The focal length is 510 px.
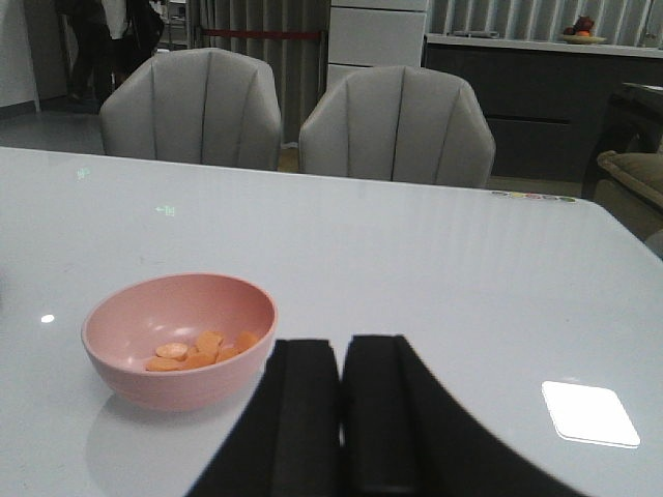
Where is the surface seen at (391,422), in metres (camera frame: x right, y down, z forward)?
(0.010, 0.033, 0.092)

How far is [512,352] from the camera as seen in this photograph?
1.476ft

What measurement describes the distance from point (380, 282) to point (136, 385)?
0.30 meters

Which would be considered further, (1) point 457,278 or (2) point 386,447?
(1) point 457,278

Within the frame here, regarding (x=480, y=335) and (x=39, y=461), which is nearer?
(x=39, y=461)

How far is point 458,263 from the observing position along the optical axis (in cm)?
61.2

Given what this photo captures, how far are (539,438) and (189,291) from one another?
0.29 m

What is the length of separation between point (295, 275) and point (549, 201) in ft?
1.62

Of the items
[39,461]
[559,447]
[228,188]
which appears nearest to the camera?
[39,461]

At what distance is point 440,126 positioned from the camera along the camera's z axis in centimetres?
128.9

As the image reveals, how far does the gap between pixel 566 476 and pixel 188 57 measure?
1.33 m

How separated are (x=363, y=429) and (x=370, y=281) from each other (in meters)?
0.47

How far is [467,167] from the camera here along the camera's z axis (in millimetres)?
1238

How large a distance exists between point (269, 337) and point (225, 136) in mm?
1100

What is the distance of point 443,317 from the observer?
497 mm

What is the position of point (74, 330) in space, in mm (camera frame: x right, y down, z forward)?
(-230, 82, 449)

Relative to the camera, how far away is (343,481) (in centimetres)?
8.0

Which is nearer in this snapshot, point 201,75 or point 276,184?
point 276,184

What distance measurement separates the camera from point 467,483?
70 millimetres

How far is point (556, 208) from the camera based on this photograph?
811 millimetres

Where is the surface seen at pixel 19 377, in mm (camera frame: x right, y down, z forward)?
(-243, 107, 392)

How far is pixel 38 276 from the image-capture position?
1.761ft

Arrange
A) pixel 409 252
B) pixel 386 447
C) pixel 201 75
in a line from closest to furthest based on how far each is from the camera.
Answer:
pixel 386 447 → pixel 409 252 → pixel 201 75
